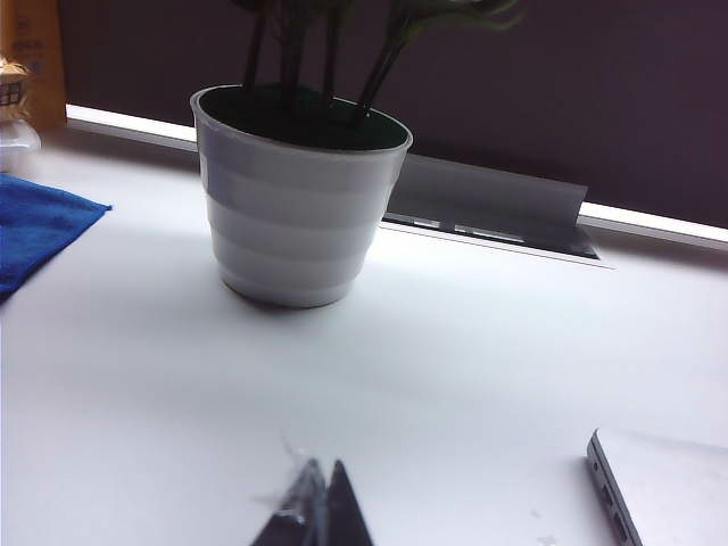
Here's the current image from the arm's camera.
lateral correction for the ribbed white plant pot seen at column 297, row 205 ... left
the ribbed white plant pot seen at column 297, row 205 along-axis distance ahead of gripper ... 0.251 m
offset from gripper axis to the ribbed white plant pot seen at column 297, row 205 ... 0.043 m left; 0.044 m down
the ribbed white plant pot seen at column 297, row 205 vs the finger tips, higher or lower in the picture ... higher
